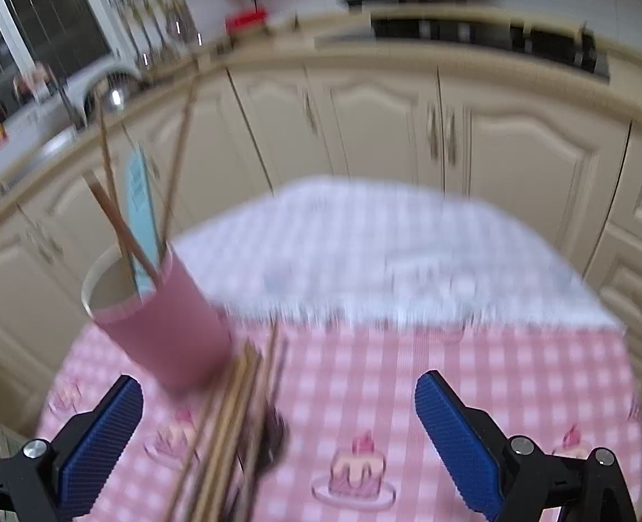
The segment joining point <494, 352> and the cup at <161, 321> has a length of 246mm.
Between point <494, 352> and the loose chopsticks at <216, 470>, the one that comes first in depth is the loose chopsticks at <216, 470>.
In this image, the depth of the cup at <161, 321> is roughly 212mm.
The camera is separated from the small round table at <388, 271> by 309mm.
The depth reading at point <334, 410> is 231mm.
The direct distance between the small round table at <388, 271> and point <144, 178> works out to 221mm.
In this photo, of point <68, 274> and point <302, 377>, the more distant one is point <68, 274>.
